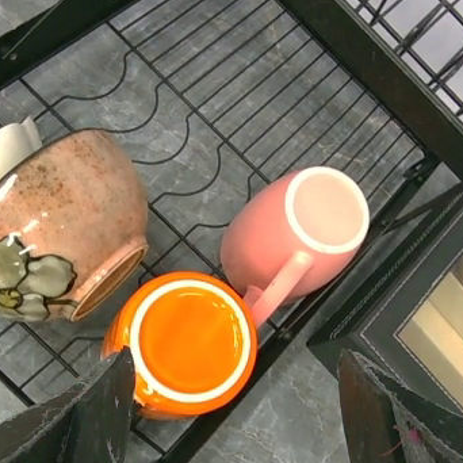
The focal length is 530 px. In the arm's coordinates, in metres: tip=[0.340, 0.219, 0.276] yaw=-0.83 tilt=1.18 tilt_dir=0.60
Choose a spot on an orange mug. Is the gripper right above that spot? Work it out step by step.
Orange mug: at (188, 333)
Spot straight below the gripper: (150, 405)
Gap right in the picture ≈ 0.021 m
Gap up in the picture ≈ 0.041 m
Picture right, in the arm's axes = (cos(yaw), sin(yaw)) = (cos(-0.83), sin(-0.83)) = (0.675, -0.738)
Picture up, in the arm's axes = (-sin(yaw), cos(yaw)) = (0.738, 0.675)
Move = gap right × picture right + gap up × picture up = 0.021 × (0.675, -0.738) + 0.041 × (0.738, 0.675) = (0.044, 0.012) m
Goal = tip + move = (0.340, 0.219) + (0.044, 0.012) = (0.384, 0.231) m
Length of the move = √(0.044² + 0.012²) = 0.046 m
Lined up (within 0.02 m)? 0.046 ≥ 0.02, so no
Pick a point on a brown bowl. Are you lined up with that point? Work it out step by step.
Brown bowl: at (53, 238)
Spot straight below the gripper: (150, 405)
Gap right in the picture ≈ -0.057 m
Gap up in the picture ≈ 0.080 m
Picture right, in the arm's axes = (cos(yaw), sin(yaw)) = (cos(-0.83), sin(-0.83)) = (0.675, -0.738)
Picture up, in the arm's axes = (-sin(yaw), cos(yaw)) = (0.738, 0.675)
Move = gap right × picture right + gap up × picture up = -0.057 × (0.675, -0.738) + 0.080 × (0.738, 0.675) = (0.021, 0.096) m
Goal = tip + move = (0.340, 0.219) + (0.021, 0.096) = (0.361, 0.315) m
Length of the move = √(0.021² + 0.096²) = 0.098 m
Lined up (within 0.02 m)? 0.098 ≥ 0.02, so no
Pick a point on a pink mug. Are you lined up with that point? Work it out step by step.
Pink mug: at (297, 234)
Spot straight below the gripper: (150, 405)
Gap right in the picture ≈ 0.080 m
Gap up in the picture ≈ 0.099 m
Picture right, in the arm's axes = (cos(yaw), sin(yaw)) = (cos(-0.83), sin(-0.83)) = (0.675, -0.738)
Picture up, in the arm's axes = (-sin(yaw), cos(yaw)) = (0.738, 0.675)
Move = gap right × picture right + gap up × picture up = 0.080 × (0.675, -0.738) + 0.099 × (0.738, 0.675) = (0.127, 0.008) m
Goal = tip + move = (0.340, 0.219) + (0.127, 0.008) = (0.467, 0.227) m
Length of the move = √(0.127² + 0.008²) = 0.127 m
Lined up (within 0.02 m)? 0.127 ≥ 0.02, so no
